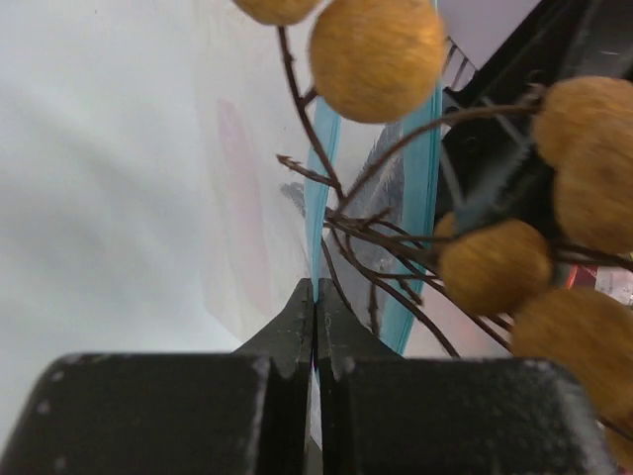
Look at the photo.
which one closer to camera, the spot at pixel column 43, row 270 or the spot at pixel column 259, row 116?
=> the spot at pixel column 43, row 270
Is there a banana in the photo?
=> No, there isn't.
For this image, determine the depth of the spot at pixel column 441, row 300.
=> 547 mm
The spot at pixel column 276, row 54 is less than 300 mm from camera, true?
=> no
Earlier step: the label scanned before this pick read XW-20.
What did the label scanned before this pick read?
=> The label read XW-20.
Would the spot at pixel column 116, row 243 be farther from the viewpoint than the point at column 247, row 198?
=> no
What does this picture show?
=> A black gripper points toward a brown branching stem with round orange-yellow balls, in front of a pale surface and light-blue strips.
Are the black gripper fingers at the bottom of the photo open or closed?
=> Closed
